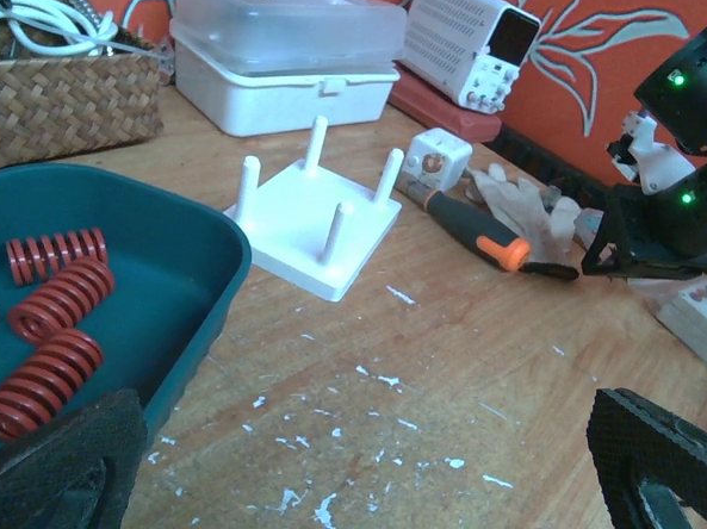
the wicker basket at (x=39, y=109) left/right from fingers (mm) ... 255 to the left
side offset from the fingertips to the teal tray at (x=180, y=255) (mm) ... 127 to the left
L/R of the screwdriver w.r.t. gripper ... right
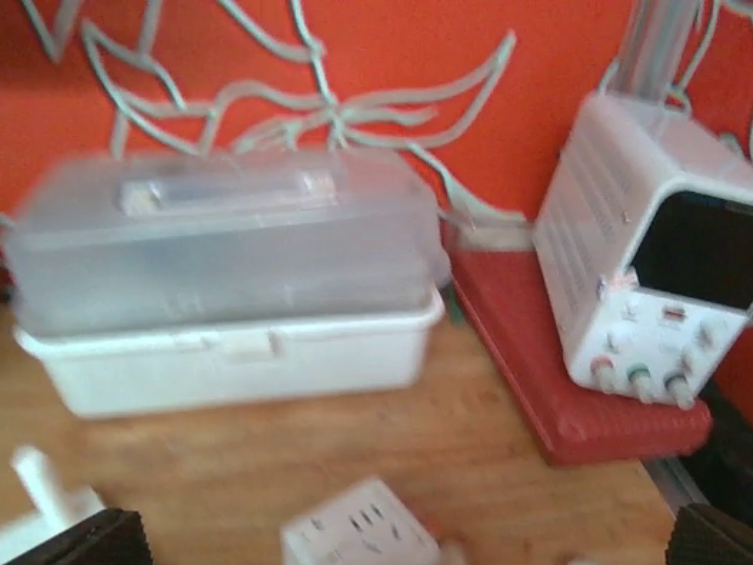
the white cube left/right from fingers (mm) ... 22 to the left
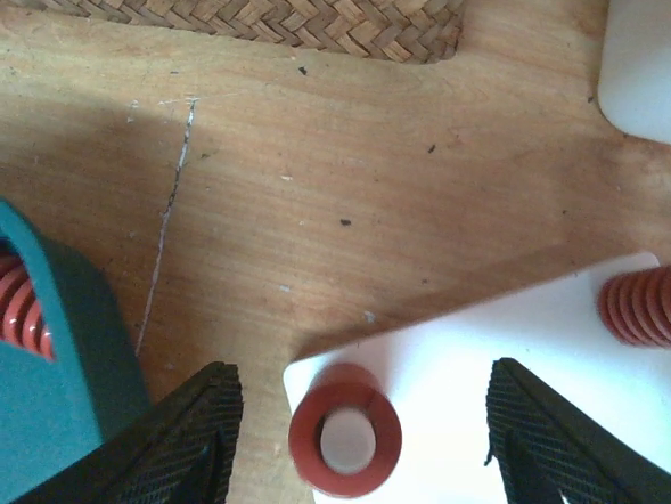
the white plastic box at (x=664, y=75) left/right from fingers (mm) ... 112 to the right
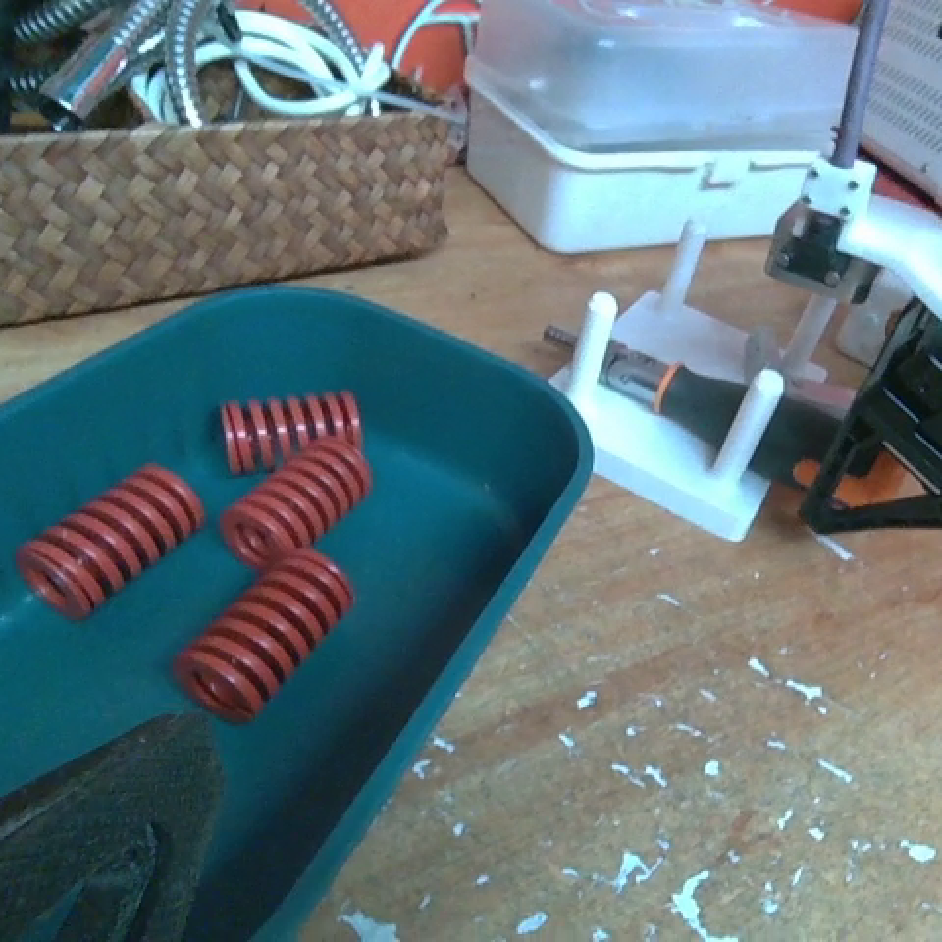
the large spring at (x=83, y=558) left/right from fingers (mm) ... 159 to the left
